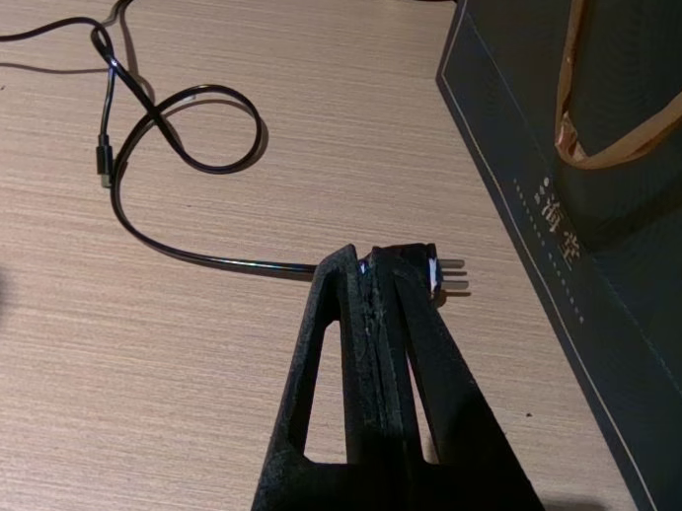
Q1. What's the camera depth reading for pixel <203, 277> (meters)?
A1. 0.314 m.

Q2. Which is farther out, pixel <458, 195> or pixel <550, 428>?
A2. Pixel <458, 195>.

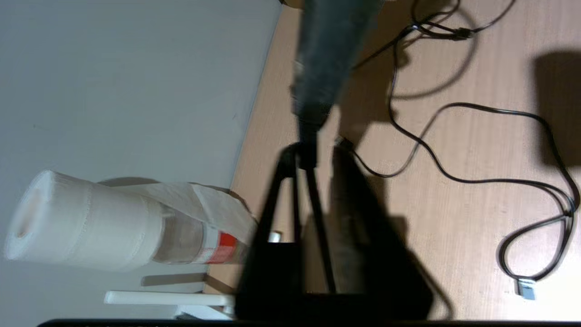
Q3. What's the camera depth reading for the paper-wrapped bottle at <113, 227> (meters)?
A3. 0.262 m.

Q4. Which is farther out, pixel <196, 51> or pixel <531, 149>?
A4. Pixel <196, 51>.

